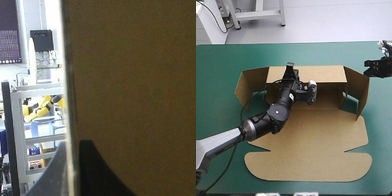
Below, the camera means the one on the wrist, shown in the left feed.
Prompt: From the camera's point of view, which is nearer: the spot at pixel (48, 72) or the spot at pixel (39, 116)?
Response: spot at pixel (39, 116)

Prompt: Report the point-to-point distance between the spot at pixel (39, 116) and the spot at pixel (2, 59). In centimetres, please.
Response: 181

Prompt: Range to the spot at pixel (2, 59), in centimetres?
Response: 468

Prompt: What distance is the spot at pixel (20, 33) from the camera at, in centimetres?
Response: 467

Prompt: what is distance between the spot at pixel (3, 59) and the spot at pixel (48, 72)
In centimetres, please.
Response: 87

